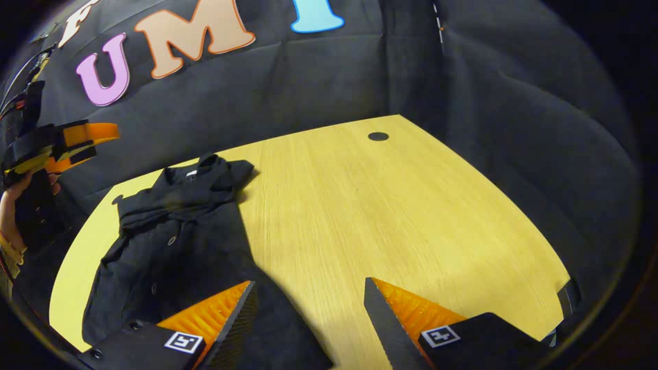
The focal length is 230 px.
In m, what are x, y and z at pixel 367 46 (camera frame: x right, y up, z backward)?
(0.131, 0.485, -0.576)

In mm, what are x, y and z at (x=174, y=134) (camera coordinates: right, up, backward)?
(-487, 202, -596)

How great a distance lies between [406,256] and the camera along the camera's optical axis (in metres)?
0.256

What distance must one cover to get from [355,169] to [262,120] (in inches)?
14.96

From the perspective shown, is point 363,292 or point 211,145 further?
point 211,145

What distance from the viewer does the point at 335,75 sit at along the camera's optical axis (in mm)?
614

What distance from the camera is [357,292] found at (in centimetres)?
22.3

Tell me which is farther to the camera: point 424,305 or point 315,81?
point 315,81

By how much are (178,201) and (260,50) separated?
51.4 centimetres

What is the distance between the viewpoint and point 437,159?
435 millimetres

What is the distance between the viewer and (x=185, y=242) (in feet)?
0.959

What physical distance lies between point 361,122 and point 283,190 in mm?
377

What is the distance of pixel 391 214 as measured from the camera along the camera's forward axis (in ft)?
1.052

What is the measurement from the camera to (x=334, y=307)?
0.209m

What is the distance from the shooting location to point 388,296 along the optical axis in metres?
0.110

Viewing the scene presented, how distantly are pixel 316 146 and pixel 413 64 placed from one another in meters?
0.490

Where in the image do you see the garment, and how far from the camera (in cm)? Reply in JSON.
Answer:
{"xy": [176, 239], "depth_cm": 29.7}

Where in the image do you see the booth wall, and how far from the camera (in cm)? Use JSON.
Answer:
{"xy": [307, 86], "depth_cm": 62.0}

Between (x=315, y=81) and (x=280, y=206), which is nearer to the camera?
(x=280, y=206)
